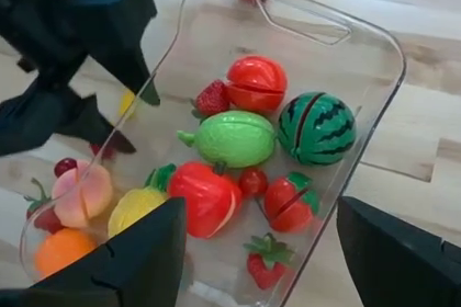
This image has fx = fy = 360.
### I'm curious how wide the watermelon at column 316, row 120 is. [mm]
Probably around 58 mm.

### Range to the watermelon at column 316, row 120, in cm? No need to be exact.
Its depth is about 27 cm.

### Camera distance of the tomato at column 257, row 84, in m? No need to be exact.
The depth is 0.30 m.

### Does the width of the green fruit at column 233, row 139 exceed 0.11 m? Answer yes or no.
No.

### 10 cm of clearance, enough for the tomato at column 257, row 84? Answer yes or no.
Yes.

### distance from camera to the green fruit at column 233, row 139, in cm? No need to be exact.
29 cm.

